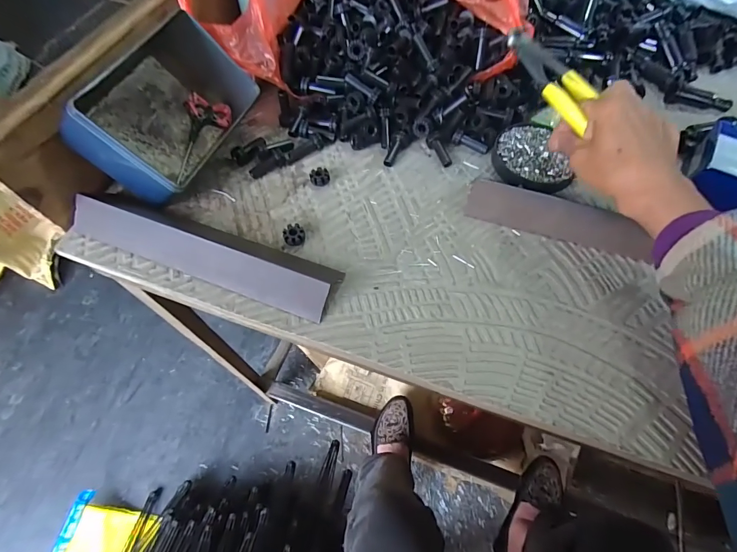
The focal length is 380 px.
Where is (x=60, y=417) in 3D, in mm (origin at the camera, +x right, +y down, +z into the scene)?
(-859, 396, 1063)

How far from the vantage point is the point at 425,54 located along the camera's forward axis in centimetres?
39.5

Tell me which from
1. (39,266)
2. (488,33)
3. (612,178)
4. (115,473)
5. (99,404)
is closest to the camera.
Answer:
(612,178)

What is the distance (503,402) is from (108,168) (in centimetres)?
36.9

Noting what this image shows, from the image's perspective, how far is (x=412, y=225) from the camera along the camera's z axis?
354mm

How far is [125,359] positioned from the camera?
114.0 centimetres

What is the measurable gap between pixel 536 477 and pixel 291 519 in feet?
1.722

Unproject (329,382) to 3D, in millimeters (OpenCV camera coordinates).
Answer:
(-100, 272, 971)

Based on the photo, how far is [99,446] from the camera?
1019mm

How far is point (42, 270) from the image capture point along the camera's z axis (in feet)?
4.073

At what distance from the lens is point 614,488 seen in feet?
3.039

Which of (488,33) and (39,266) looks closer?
(488,33)

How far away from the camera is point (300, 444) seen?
3.300 ft

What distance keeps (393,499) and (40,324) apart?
130.0cm

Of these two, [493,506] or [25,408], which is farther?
[25,408]

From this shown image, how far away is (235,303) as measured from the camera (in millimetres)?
313

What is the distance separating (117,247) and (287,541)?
742 millimetres

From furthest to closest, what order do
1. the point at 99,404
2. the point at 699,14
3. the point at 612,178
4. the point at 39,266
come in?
1. the point at 39,266
2. the point at 99,404
3. the point at 699,14
4. the point at 612,178

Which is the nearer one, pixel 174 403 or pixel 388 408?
pixel 388 408

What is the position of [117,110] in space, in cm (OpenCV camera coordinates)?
(-22.6, -14.9, 34.2)

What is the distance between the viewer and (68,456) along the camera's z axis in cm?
101.1

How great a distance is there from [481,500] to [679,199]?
911 mm

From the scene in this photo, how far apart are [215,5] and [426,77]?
0.835 ft
